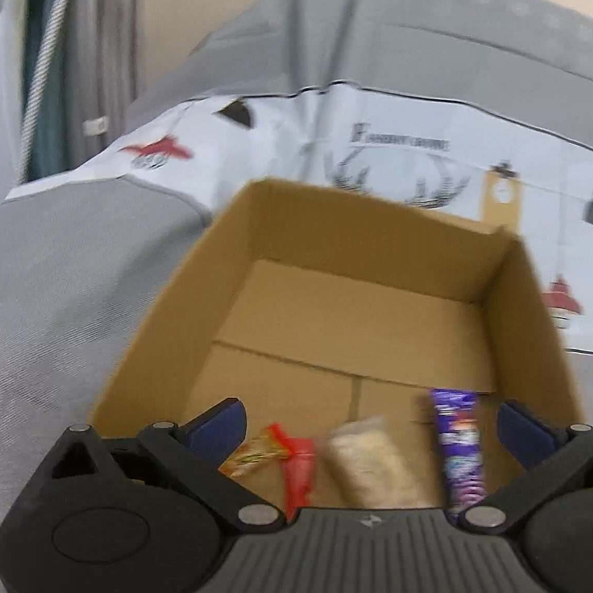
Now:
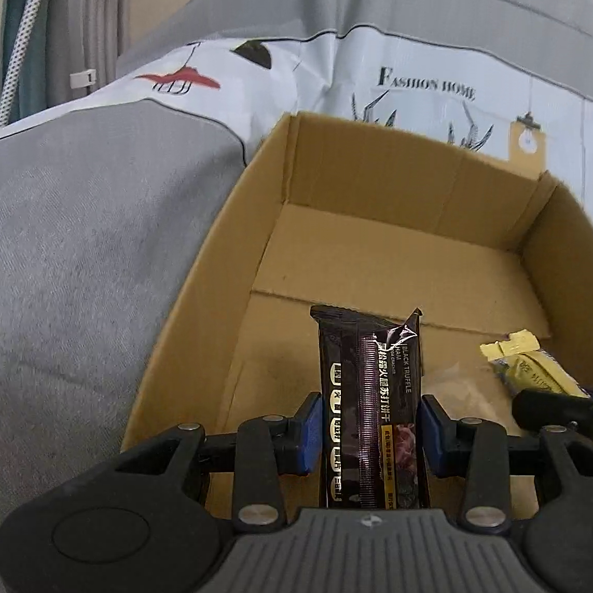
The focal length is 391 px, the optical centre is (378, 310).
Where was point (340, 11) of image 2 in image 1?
[323, 66]
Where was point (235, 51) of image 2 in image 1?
[220, 113]
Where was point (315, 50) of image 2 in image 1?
[298, 106]
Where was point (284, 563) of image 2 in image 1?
on the gripper
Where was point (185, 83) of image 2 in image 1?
[163, 155]
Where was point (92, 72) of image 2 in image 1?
[104, 120]
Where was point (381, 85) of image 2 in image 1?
[355, 142]
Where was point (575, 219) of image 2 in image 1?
[527, 273]
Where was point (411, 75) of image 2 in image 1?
[385, 130]
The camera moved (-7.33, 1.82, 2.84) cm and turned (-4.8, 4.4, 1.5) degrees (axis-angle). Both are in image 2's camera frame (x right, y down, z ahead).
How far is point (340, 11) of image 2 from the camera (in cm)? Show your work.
In image 1: (323, 66)
Lens distortion: too large to triangulate
Depth ≈ 40.9 cm
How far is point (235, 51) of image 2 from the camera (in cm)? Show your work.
In image 1: (220, 113)
Lens distortion: too large to triangulate
Depth ≈ 35.5 cm
